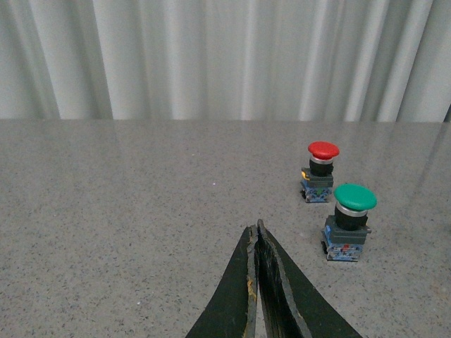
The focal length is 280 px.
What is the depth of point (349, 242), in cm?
27.6
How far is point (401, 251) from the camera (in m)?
0.300
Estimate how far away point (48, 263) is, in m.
0.279
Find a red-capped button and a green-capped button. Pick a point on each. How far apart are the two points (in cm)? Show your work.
Red-capped button: at (323, 151), depth ≈ 34.3 cm
Green-capped button: at (353, 196), depth ≈ 26.1 cm
Gap in the image plane ≈ 4.9 cm
Depth gap = 34.3 − 26.1 = 8.2 cm
Straight-line distance = √(gap in the image plane² + depth gap²) = √(4.9² + 8.2²) = 9.6 cm
